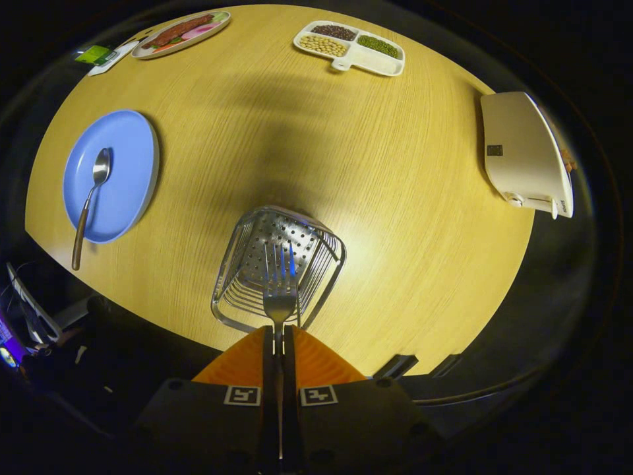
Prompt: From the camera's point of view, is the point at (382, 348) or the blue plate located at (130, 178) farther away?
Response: My answer is the point at (382, 348).

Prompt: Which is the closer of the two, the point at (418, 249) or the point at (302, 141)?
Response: That's the point at (302, 141).

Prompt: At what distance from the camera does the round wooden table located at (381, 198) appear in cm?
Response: Roughly 23.2 cm.

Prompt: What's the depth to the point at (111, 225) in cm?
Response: The point at (111, 225) sits about 19.8 cm away.

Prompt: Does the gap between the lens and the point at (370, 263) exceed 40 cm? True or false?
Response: False.

